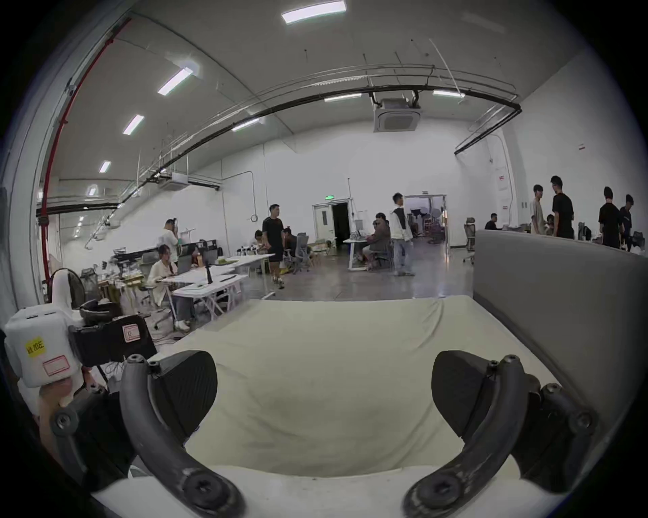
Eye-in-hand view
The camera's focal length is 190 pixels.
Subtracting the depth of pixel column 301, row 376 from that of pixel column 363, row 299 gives 2.16 meters.
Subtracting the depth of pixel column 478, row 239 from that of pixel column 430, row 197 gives 5.24 meters.
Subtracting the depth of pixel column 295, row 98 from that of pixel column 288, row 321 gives -3.04 meters.
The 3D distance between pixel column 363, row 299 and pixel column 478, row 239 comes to 1.99 meters.
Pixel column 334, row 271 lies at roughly 4.95 meters from the camera.
